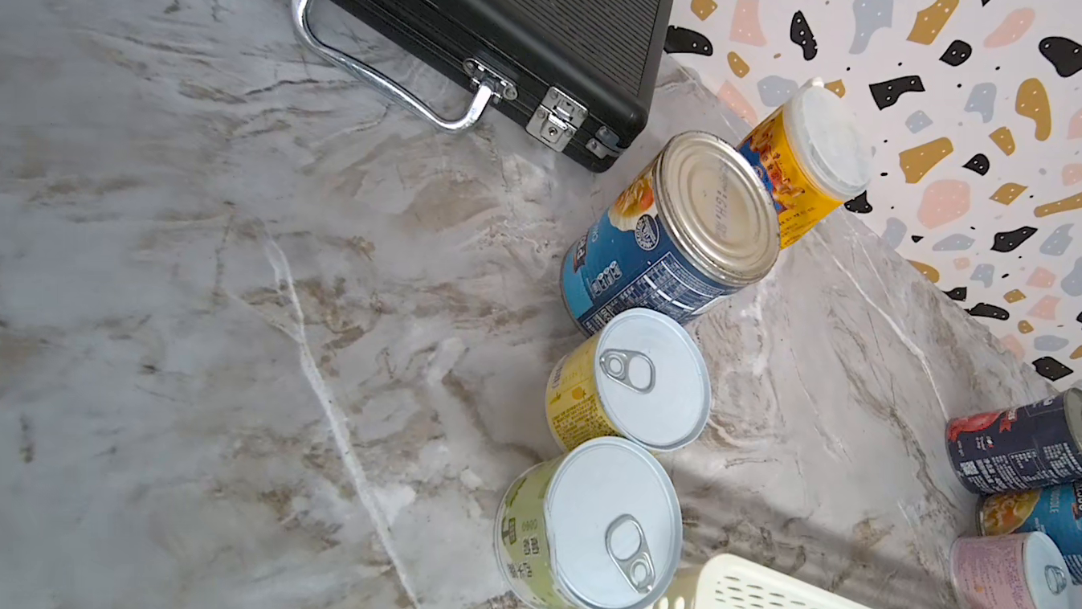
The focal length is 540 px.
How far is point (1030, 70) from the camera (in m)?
0.47
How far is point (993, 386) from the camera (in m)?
0.64
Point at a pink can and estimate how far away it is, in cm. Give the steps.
Pixel: (1010, 575)
Edges: (953, 584), (1072, 584)
Size in the image = 1072 - 953 = 119 px
Actual size ≈ 9.7 cm
Distance from the camera = focal length · actual size / size in the image = 540 · 9.7 / 119 = 44.0 cm
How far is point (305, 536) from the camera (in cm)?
23.6
